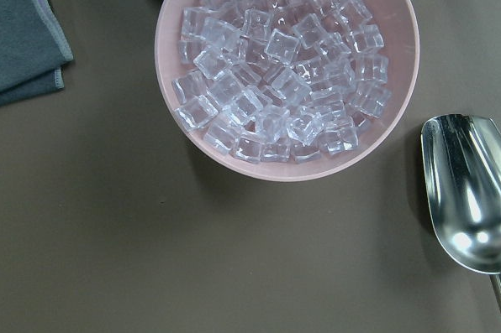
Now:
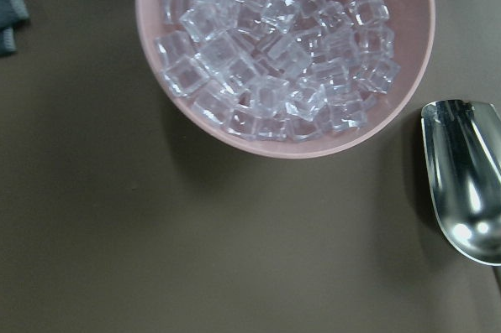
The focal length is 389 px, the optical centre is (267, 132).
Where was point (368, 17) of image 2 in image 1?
[364, 45]
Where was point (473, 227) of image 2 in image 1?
[474, 236]
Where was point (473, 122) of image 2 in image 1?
[472, 135]
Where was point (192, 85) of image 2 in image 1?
[203, 120]
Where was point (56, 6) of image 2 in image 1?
[95, 46]
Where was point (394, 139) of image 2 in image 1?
[398, 153]
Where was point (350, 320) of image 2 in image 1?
[357, 318]
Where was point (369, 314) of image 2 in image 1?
[376, 313]
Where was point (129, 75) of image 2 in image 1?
[158, 103]
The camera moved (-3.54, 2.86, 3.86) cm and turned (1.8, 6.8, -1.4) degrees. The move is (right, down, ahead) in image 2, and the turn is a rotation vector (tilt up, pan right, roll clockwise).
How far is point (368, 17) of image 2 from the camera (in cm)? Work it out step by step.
In image 1: (364, 45)
Lens distortion: small
With the camera's turn undone = (364, 45) rotated by (-1.8, -6.8, 1.4) degrees = (318, 61)
Disparity in x = 318 − 368 = -50 px
Pixels from centre = 318 − 267 = 51 px
Depth = (focal length × move right − pixels from centre × move ahead) ÷ disparity = (389 × (-3.54) − 51 × 3.86) ÷ (-50) = (-1377.06 − 196.86) ÷ (-50) = -1573.92 ÷ (-50) = 31.5 cm
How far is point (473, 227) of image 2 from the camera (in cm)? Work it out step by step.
In image 1: (474, 236)
Lens distortion: small
With the camera's turn undone = (474, 236) rotated by (-1.8, -6.8, 1.4) degrees = (417, 248)
Disparity in x = 417 − 473 = -56 px
Pixels from centre = 417 − 267 = 150 px
Depth = (focal length × move right − pixels from centre × move ahead) ÷ disparity = (389 × (-3.54) − 150 × 3.86) ÷ (-56) = (-1377.06 − 579) ÷ (-56) = -1956.06 ÷ (-56) = 34.9 cm
